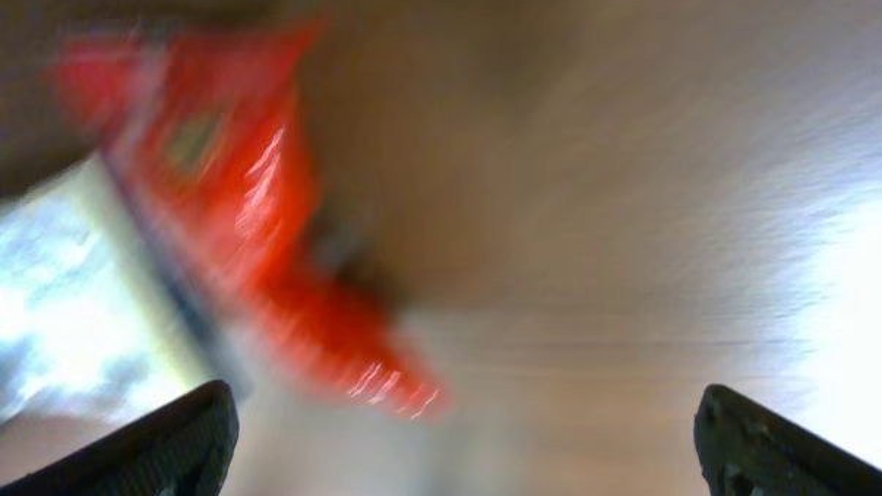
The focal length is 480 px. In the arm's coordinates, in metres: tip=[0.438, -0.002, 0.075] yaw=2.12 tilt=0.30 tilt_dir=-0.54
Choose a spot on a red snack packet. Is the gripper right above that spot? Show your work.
Red snack packet: at (183, 97)
Going straight down, the gripper lands at: (529, 210)
Offset right in the picture ≈ -0.108 m
Offset up in the picture ≈ 0.036 m
Picture right, in the arm's axes = (cos(yaw), sin(yaw)) = (cos(2.12), sin(2.12)) = (-0.522, 0.853)
Picture up, in the arm's axes = (-sin(yaw), cos(yaw)) = (-0.853, -0.522)
Move = offset right · picture right + offset up · picture up = -0.108 · (-0.522, 0.853) + 0.036 · (-0.853, -0.522) = (0.026, -0.111) m
New position = tip + move = (0.438, -0.002) + (0.026, -0.111) = (0.464, -0.113) m
Length of the move = √(0.026² + (-0.111)²) = 0.114 m
Lined up (within 0.02 m)? 0.114 ≥ 0.02, so no
